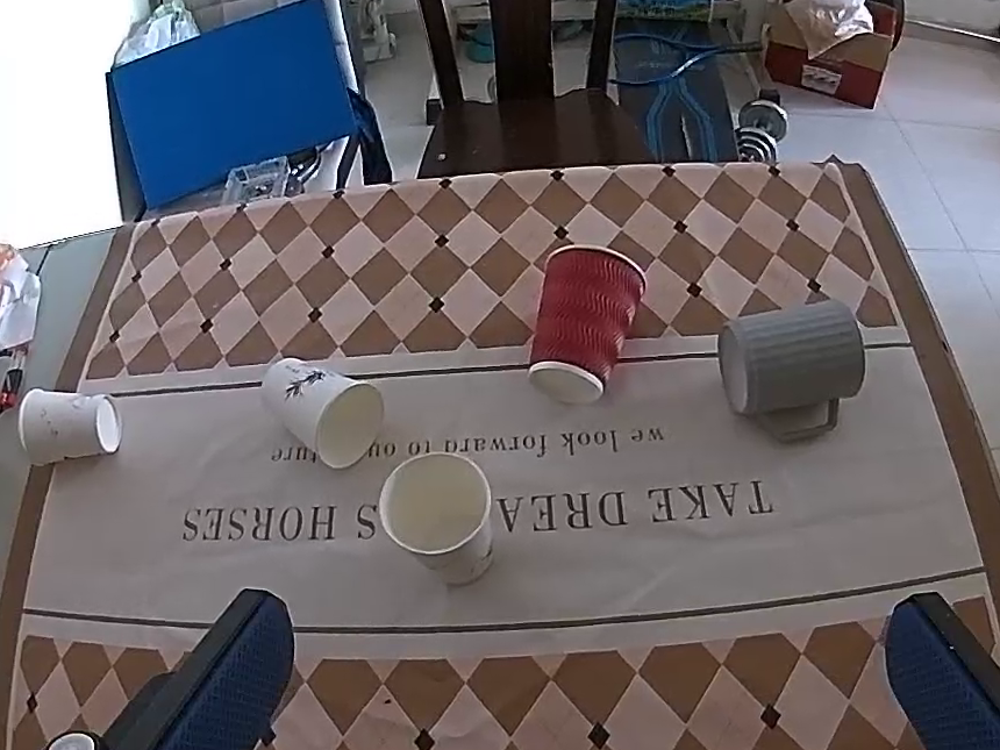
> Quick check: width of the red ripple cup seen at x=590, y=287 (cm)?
7.8 cm
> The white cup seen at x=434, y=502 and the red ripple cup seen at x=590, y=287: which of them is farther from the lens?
the red ripple cup
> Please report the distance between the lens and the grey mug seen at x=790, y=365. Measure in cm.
55.4 cm
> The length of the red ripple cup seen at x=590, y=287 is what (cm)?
13.4 cm
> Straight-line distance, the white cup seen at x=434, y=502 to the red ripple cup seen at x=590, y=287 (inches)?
8.7 in
